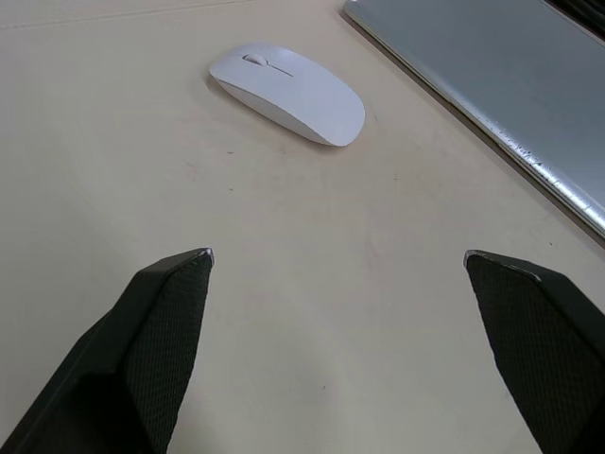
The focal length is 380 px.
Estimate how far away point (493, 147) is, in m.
0.284
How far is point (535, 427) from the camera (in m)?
0.070
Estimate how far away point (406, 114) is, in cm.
28.4
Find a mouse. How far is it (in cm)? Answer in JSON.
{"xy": [288, 89], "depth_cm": 25.3}
